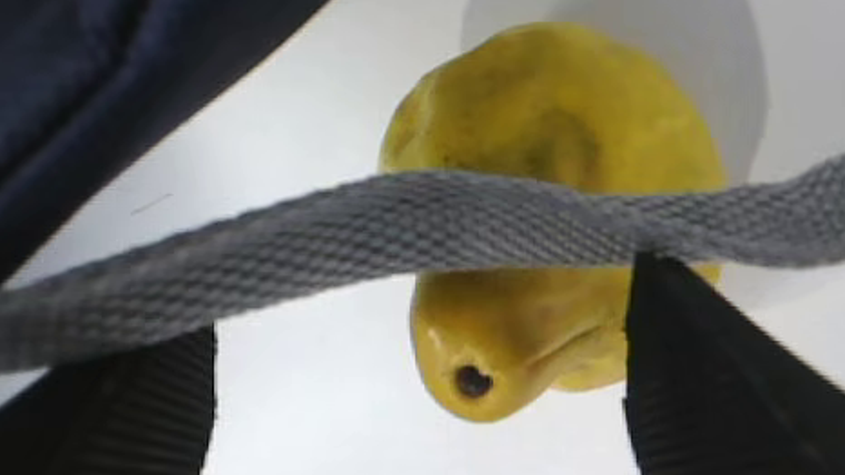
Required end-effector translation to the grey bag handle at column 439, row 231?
3 mm right; 18 mm up; 7 mm back.
